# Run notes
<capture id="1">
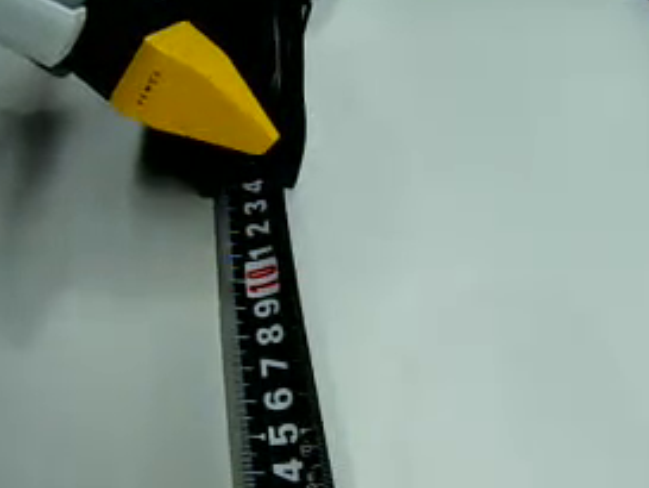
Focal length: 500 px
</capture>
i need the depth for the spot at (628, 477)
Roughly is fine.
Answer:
13 centimetres
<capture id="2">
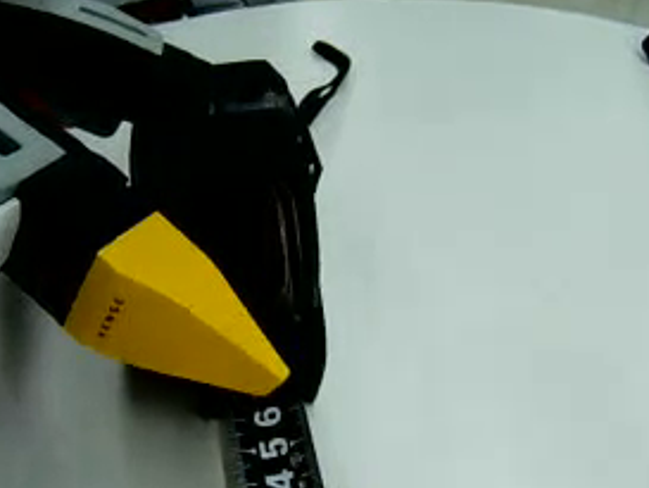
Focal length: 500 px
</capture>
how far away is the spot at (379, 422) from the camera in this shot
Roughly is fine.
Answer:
15 centimetres
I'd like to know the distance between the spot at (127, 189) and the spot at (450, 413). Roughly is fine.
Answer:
12 centimetres
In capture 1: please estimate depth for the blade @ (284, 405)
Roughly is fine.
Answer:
12 centimetres
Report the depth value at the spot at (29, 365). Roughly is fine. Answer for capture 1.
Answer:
15 centimetres
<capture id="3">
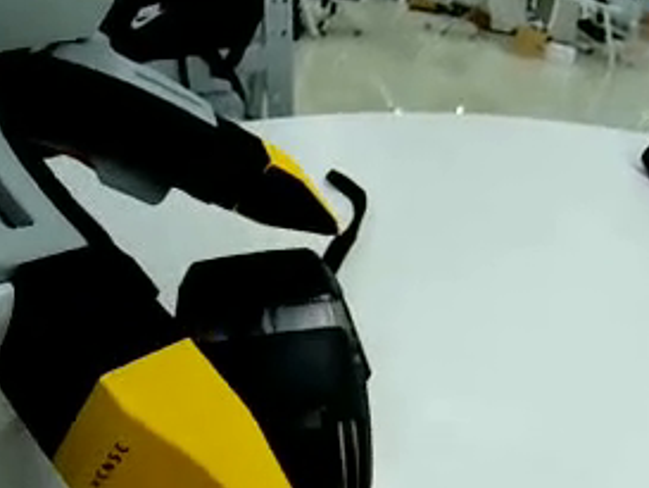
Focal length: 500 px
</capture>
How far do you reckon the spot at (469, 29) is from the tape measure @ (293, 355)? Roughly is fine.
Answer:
428 centimetres
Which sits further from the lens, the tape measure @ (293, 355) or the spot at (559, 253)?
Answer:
the spot at (559, 253)
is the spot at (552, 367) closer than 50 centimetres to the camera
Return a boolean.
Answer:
true
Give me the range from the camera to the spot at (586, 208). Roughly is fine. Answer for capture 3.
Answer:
33 centimetres
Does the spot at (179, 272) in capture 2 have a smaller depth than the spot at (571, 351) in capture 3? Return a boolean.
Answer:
true
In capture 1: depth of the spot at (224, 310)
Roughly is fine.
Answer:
15 centimetres
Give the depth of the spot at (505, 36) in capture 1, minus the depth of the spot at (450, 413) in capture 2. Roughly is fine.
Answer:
11 centimetres
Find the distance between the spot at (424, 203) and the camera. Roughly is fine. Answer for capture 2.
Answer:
22 centimetres
